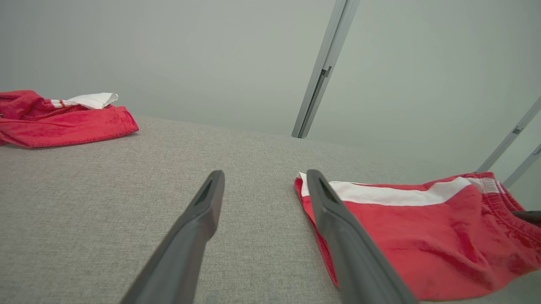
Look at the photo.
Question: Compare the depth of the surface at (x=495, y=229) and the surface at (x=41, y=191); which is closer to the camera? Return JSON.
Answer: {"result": "surface at (x=41, y=191)"}

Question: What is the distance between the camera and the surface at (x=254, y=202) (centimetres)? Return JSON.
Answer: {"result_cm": 24.5}

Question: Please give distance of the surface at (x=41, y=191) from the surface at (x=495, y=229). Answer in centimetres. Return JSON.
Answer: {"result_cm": 51.3}

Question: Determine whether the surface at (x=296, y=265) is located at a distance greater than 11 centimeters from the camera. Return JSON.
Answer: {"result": true}

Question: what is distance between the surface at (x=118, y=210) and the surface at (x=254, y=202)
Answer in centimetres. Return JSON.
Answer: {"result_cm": 13.8}

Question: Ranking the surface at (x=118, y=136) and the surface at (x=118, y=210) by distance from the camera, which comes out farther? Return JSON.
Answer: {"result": "surface at (x=118, y=136)"}

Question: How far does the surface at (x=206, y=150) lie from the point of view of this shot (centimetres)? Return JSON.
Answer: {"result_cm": 32.0}

